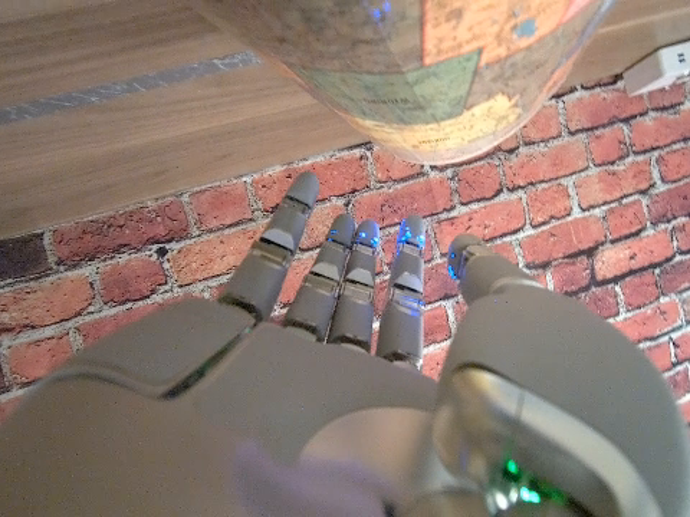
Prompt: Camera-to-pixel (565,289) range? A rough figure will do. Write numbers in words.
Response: five hundred sixty-one millimetres

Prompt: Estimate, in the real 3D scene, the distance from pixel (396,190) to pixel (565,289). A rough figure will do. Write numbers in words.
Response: three hundred sixty-seven millimetres

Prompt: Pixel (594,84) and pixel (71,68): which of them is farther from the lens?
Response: pixel (594,84)

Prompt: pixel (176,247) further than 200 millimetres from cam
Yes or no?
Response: yes

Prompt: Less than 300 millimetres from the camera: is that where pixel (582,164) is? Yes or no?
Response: no

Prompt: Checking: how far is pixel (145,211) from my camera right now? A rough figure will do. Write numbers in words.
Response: five hundred twenty-two millimetres

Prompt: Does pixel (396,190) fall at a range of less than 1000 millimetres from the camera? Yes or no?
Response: yes

